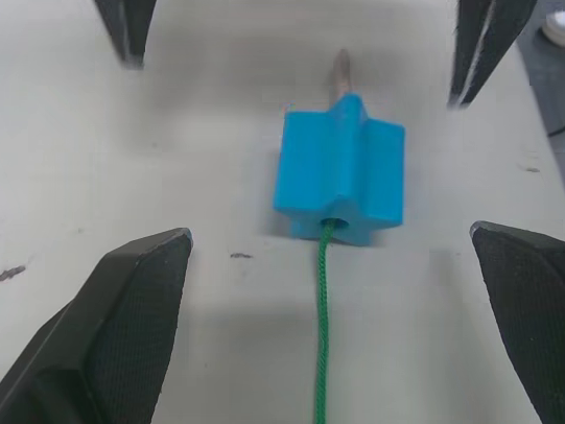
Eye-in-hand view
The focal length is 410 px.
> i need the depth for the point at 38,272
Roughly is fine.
approx. 105 millimeters
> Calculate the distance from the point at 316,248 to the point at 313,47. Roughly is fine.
approx. 72 millimeters
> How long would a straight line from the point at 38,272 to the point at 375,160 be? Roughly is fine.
approx. 88 millimeters
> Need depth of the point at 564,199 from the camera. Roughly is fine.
approx. 119 millimeters
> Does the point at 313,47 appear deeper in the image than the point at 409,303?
yep
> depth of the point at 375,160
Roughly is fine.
approx. 95 millimeters
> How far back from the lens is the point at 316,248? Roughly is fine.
approx. 110 millimeters
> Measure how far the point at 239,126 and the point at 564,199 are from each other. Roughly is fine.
approx. 100 millimeters
